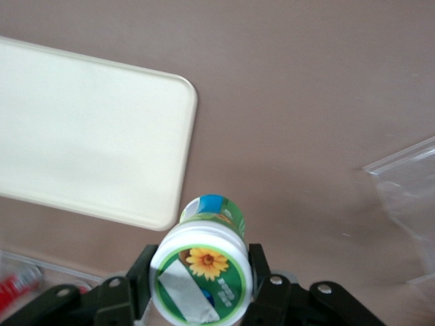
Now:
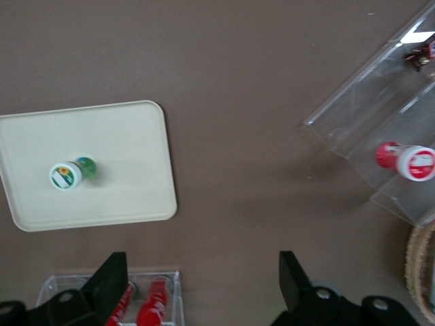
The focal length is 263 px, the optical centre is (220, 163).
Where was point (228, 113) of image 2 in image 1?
[276, 125]
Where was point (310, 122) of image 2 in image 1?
[373, 171]
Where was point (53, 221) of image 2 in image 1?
[16, 186]
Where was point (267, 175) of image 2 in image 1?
[296, 216]
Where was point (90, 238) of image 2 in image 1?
[56, 221]
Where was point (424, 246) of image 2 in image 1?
out of view
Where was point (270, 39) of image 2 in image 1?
[363, 51]
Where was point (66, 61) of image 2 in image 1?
out of view
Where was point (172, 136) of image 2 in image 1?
[197, 131]
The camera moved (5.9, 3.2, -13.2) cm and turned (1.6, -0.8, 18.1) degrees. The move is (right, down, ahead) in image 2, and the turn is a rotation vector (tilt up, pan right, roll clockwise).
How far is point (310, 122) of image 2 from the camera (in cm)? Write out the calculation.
In image 1: (373, 171)
Lens distortion: small
Without the rotation = (373, 171) rotated by (-1.6, 0.8, -18.1) degrees = (374, 129)
Shift in x = 374 - 310 = 64 px
Pixels from centre = 374 - 220 = 154 px
Depth = (focal length * move right - pixels from centre * move ahead) / shift = (263 * 5.9 - 154 * (-13.2)) / 64 = (1551.7 - (-2032.8)) / 64 = 3584.5 / 64 = 56.0 cm
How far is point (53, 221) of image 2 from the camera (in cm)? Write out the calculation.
In image 1: (16, 186)
Lens distortion: small
Without the rotation = (16, 186) rotated by (-1.6, 0.8, -18.1) degrees = (39, 255)
Shift in y = 255 - 221 = 34 px
Pixels from centre = 255 - 163 = 92 px
Depth = (focal length * move down - pixels from centre * move ahead) / shift = (263 * 3.2 - 92 * (-13.2)) / 34 = (841.6 - (-1214.4)) / 34 = 2056 / 34 = 60.5 cm
